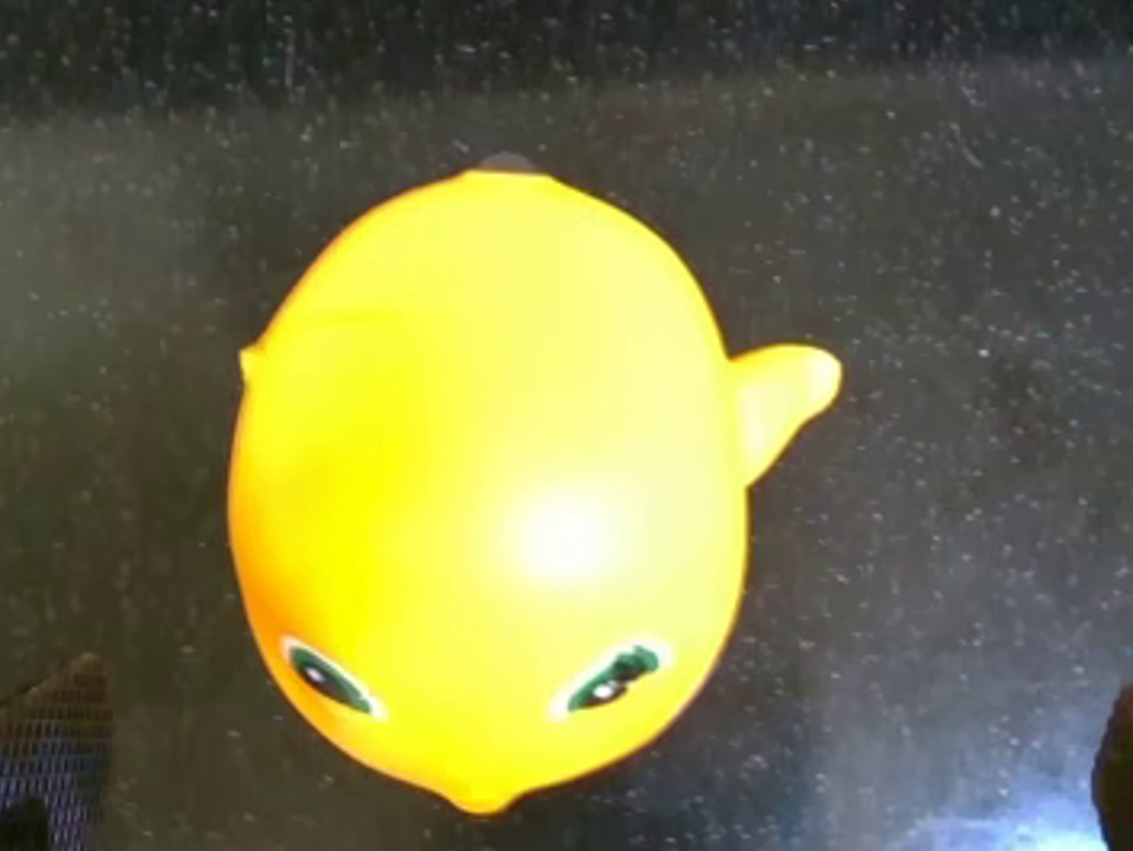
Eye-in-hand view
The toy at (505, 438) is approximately 0.059 meters in width.
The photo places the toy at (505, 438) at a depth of 0.099 meters.
